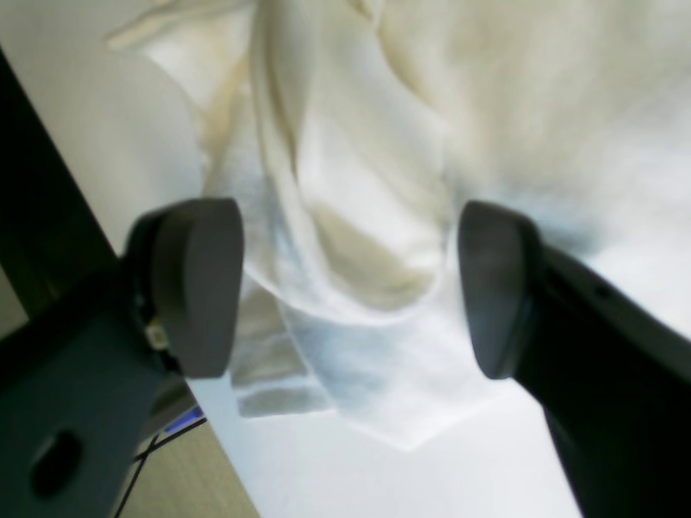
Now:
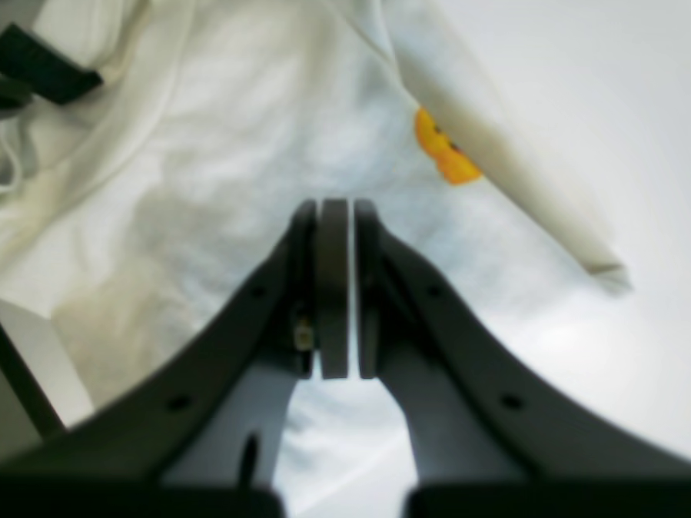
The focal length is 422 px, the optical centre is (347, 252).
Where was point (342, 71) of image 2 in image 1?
out of view
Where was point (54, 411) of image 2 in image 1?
[101, 225]
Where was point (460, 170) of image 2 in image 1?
out of view
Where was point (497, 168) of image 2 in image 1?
out of view
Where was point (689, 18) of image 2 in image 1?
out of view
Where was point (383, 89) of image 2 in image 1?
out of view
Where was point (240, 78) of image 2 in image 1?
out of view
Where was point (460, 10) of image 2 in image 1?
out of view
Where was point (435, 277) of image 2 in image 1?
on the gripper
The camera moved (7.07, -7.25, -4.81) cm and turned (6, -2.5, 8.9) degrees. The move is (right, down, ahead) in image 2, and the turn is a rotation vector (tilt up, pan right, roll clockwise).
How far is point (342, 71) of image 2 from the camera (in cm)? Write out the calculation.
Match in image 1: out of view, so can't triangulate
Depth by eye ≈ 15.8 cm
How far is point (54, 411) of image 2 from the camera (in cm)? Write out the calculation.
Match in image 1: (101, 225)
Lens distortion: small
Corrected for the turn = (101, 225) rotated by (-6, 2.5, -8.9) degrees = (126, 305)
Parallax in y = 305 - 411 = -106 px
Pixels from centre = 305 - 252 = 53 px
Depth = (focal length * move down - pixels from centre * move ahead) / parallax = (422 * (-7.25) - 53 * (-4.81)) / (-106) = (-3059.5 - (-254.93)) / (-106) = -2804.57 / (-106) = 26.5 cm
